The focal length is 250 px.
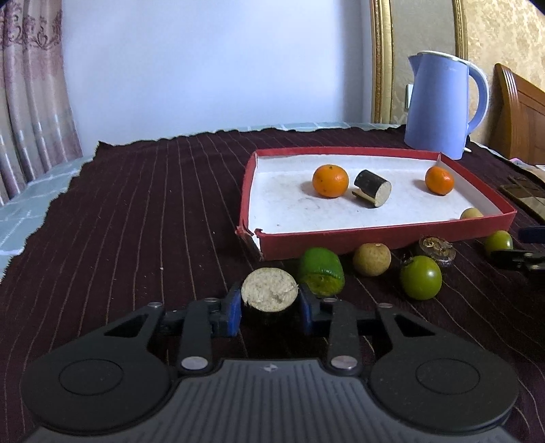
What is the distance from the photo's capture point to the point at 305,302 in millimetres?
114

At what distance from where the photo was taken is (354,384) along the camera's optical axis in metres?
0.051

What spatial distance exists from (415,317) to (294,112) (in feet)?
2.965

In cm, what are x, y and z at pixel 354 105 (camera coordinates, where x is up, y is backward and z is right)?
(45.3, -83.6, 31.2)

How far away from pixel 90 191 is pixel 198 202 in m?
0.235

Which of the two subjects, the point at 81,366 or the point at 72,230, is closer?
the point at 81,366

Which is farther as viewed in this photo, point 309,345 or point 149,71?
point 149,71

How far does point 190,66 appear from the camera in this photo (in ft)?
2.464

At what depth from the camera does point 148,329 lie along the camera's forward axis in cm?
7.3

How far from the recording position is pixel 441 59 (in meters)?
0.345

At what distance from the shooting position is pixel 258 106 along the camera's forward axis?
84.9 centimetres

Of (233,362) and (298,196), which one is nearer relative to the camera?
(233,362)

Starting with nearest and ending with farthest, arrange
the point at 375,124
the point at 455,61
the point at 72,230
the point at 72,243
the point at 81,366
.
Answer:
1. the point at 81,366
2. the point at 72,243
3. the point at 72,230
4. the point at 455,61
5. the point at 375,124

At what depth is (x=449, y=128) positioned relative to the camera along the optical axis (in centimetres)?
41.3

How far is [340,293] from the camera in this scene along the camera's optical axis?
0.593 ft

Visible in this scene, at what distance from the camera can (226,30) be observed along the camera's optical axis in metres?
0.683

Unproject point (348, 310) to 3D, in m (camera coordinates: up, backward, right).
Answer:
(-0.033, -0.093, 0.030)

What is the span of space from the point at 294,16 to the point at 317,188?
0.771 meters

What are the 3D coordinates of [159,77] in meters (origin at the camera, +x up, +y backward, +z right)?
(0.556, -0.762, -0.412)

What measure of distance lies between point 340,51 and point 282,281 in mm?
906

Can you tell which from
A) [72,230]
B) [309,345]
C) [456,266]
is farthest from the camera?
[72,230]

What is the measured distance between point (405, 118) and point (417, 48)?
274 mm

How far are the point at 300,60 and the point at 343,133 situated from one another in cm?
43.0
